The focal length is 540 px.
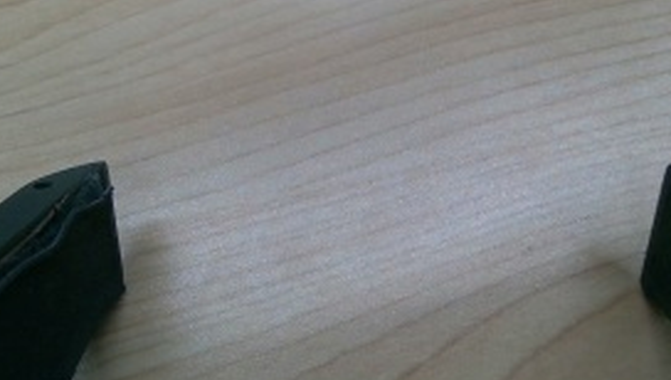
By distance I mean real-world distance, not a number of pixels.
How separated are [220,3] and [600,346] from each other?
10.4 cm

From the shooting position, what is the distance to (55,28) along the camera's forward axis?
0.119 meters

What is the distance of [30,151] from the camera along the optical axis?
0.351ft

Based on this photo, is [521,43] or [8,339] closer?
[8,339]

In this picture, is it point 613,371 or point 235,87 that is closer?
point 613,371

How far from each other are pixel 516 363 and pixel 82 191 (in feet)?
0.245

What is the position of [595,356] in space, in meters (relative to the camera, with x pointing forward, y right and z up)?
(0.093, 0.044, -0.028)

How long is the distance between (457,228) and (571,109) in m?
0.037

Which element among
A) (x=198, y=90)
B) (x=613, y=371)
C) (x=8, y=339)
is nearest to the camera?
(x=8, y=339)

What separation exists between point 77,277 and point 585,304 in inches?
3.29

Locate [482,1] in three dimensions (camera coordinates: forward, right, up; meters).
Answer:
(0.122, 0.034, 0.043)

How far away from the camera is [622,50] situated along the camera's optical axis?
0.117 meters

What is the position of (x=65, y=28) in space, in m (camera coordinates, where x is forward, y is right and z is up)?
(0.119, -0.061, 0.037)

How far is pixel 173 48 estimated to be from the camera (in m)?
0.117

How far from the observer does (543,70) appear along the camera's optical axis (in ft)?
0.378

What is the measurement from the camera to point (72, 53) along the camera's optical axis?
0.116m

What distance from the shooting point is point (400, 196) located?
104 millimetres

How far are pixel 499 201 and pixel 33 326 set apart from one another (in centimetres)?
8.0

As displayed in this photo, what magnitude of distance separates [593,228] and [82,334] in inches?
3.51

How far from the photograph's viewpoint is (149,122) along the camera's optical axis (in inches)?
4.32

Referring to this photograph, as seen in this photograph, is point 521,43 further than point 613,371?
Yes

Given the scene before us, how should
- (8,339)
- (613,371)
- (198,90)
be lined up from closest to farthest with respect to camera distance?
(8,339) → (613,371) → (198,90)

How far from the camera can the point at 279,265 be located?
0.098 meters
